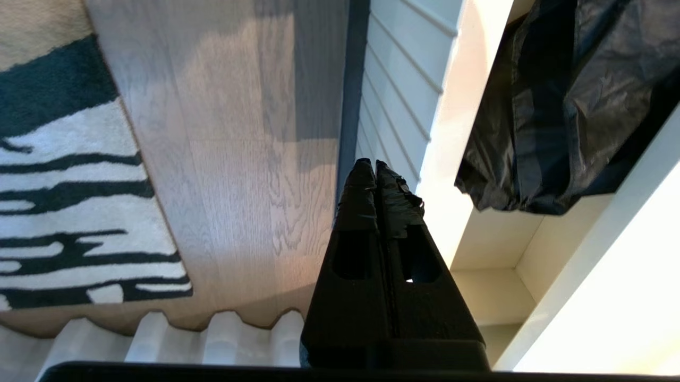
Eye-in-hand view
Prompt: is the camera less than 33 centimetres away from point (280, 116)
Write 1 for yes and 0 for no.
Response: 0

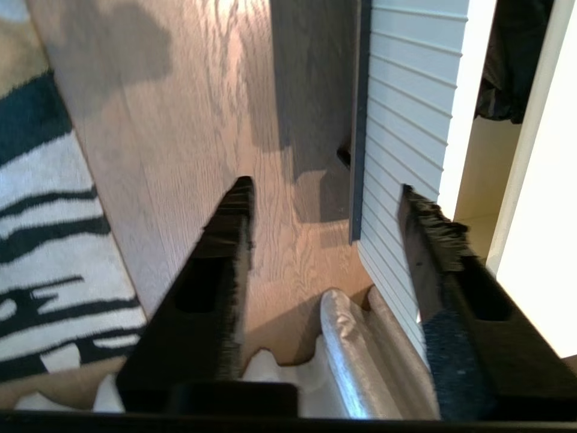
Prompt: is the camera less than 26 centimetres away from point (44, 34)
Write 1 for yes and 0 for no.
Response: 0

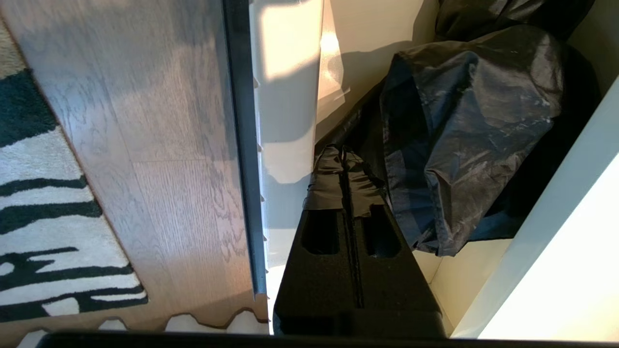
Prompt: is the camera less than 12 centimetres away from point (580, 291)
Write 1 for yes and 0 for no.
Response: 0

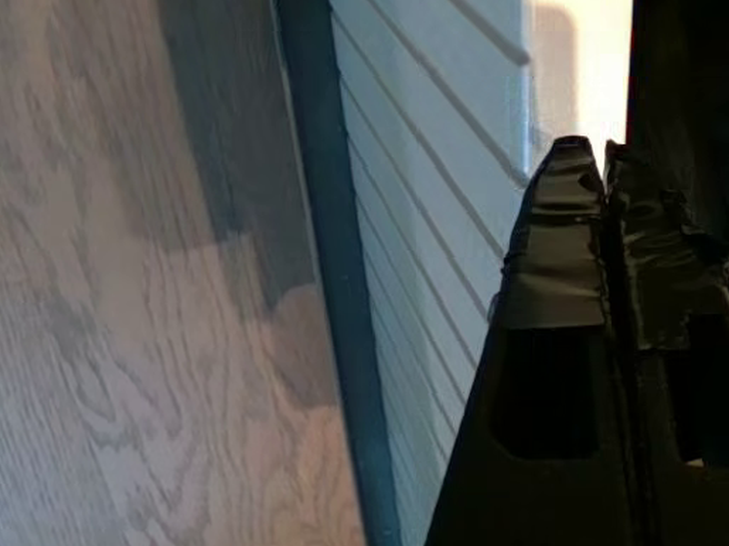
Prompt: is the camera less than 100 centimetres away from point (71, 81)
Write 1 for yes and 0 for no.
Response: 1

